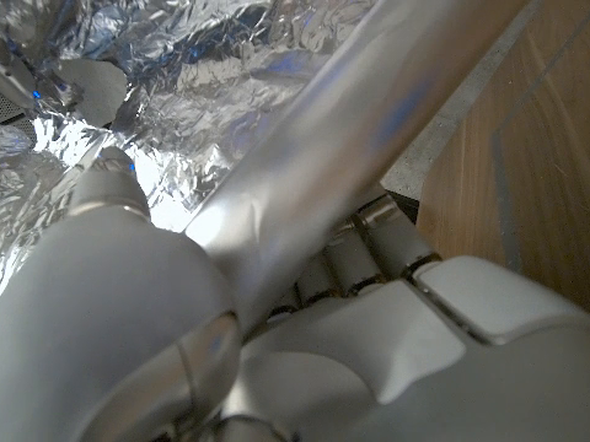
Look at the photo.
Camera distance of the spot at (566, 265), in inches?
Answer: roughly 8.9in
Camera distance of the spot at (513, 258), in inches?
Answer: roughly 11.4in
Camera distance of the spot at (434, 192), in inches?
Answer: roughly 24.8in
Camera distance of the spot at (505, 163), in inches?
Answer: roughly 15.1in
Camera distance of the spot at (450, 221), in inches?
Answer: roughly 19.0in
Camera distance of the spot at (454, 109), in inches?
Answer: roughly 26.6in
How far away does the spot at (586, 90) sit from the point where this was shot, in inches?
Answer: roughly 11.6in
